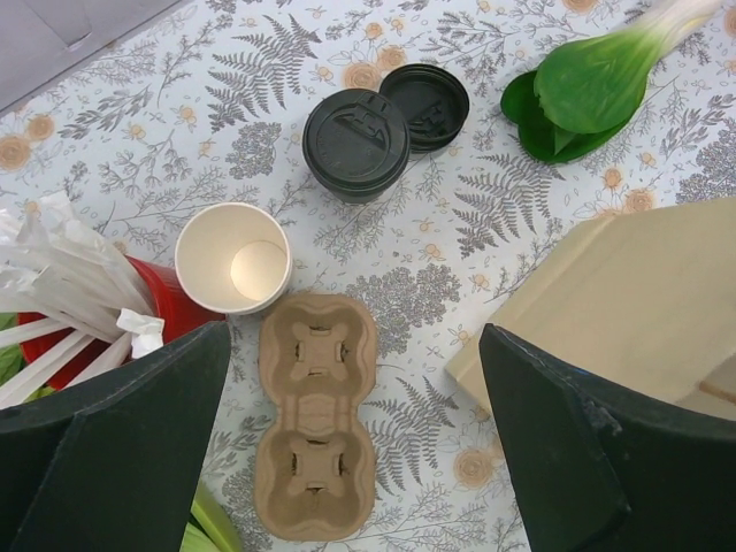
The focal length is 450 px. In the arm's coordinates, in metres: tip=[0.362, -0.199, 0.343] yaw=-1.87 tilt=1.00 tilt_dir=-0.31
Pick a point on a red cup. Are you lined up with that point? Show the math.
Red cup: pixel (182, 315)
Where the gripper would land if lowered vertically: (349, 336)
Error right in the image ~ -0.130 m
Error up in the image ~ 0.014 m
Image right, in the arm's axes = (cos(yaw), sin(yaw)) = (cos(-1.87), sin(-1.87)) = (-0.295, -0.956)
Image up, in the arm's axes = (-sin(yaw), cos(yaw)) = (0.956, -0.295)
Move = error right * image right + error up * image up = -0.130 * (-0.295, -0.956) + 0.014 * (0.956, -0.295) = (0.052, 0.120) m
New position = tip + move = (0.362, -0.199) + (0.052, 0.120) = (0.414, -0.079) m
Distance to move = sqrt(0.052**2 + 0.120**2) = 0.131 m
Lined up (within 0.02 m)? 0.131 >= 0.02, so no
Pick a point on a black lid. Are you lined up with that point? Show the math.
Black lid: pixel (357, 132)
Where the gripper would land if lowered vertically: (349, 336)
Error right in the image ~ 0.003 m
Error up in the image ~ 0.165 m
Image right, in the arm's axes = (cos(yaw), sin(yaw)) = (cos(-1.87), sin(-1.87)) = (-0.295, -0.956)
Image up, in the arm's axes = (-sin(yaw), cos(yaw)) = (0.956, -0.295)
Move = error right * image right + error up * image up = 0.003 * (-0.295, -0.956) + 0.165 * (0.956, -0.295) = (0.157, -0.052) m
New position = tip + move = (0.362, -0.199) + (0.157, -0.052) = (0.519, -0.251) m
Distance to move = sqrt(0.157**2 + (-0.052)**2) = 0.165 m
Lined up (within 0.02 m)? 0.165 >= 0.02, so no
